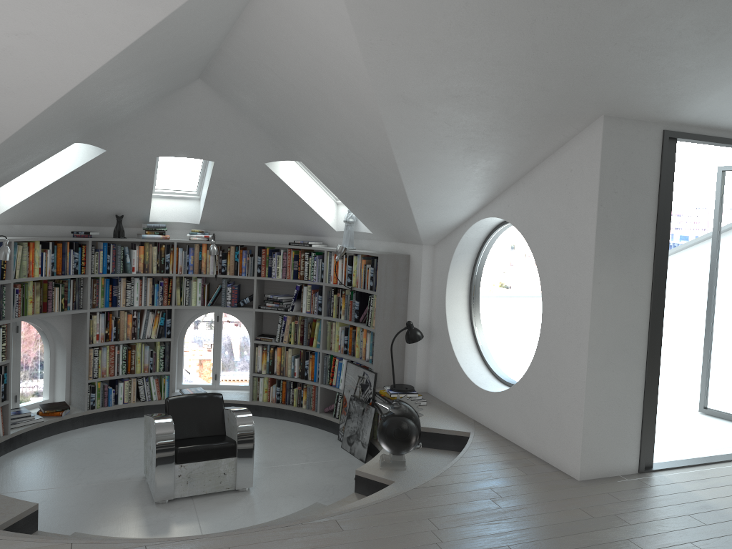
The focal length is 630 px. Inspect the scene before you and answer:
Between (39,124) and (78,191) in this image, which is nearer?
(39,124)

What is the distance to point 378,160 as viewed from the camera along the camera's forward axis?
4.69 metres

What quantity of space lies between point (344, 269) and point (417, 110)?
130 inches

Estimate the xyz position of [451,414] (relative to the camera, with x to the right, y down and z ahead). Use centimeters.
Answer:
(76, 142, 566)

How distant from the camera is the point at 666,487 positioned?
4.25 metres

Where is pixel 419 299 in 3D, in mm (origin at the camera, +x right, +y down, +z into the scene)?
(534, 432, 6274)

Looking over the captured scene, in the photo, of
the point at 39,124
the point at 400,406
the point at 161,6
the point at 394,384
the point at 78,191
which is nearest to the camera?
the point at 161,6

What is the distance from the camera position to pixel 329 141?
5002mm

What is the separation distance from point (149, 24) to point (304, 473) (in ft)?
14.2

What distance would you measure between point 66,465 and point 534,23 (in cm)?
545

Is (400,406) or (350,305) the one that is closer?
(400,406)

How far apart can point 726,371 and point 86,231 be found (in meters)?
24.4

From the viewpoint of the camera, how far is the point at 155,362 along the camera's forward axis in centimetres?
736

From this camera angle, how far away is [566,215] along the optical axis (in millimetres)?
4468

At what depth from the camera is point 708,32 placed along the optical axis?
11.2 feet

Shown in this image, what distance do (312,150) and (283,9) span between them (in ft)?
7.22

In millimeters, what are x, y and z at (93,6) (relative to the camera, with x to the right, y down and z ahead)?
(-1197, -1095, 2781)

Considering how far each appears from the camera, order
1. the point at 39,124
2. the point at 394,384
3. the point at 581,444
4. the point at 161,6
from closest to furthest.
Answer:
1. the point at 161,6
2. the point at 39,124
3. the point at 581,444
4. the point at 394,384

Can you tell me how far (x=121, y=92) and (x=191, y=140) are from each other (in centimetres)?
208

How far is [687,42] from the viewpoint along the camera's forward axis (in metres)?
3.49

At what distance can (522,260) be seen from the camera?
105 feet

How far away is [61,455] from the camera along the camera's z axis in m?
6.06
